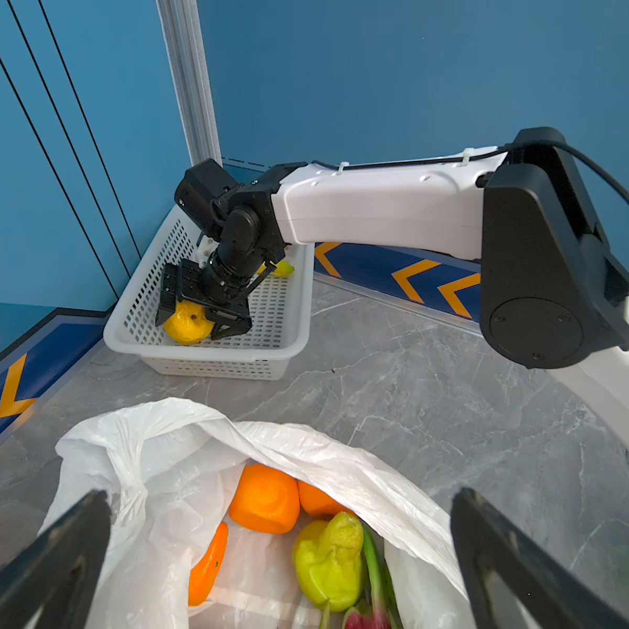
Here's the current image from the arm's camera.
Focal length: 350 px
Comparing the white basket @ x=253, y=357 and the yellow fruit @ x=186, y=326, the object at the smaller distance from the gripper's fingertips is the white basket.
The correct sideways move for the gripper to line up with the orange @ x=267, y=501 is to the left.
The vertical direction in the picture that takes the orange @ x=267, y=501 to the yellow fruit @ x=186, y=326 is up.
